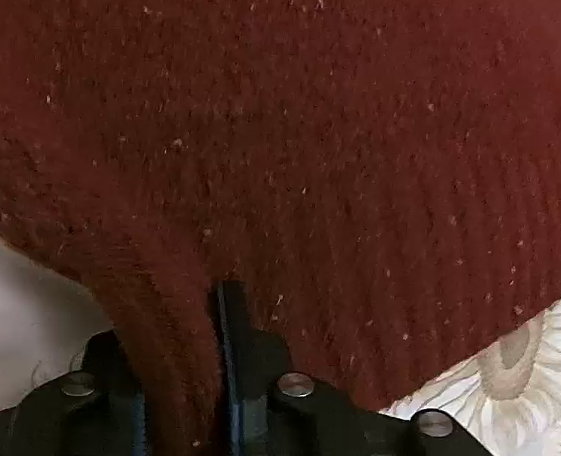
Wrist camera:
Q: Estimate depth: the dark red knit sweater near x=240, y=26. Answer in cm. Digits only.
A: 12.6
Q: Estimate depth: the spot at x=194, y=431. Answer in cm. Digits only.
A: 8.7
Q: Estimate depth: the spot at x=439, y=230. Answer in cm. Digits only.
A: 14.8
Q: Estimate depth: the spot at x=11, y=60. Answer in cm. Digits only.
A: 10.0
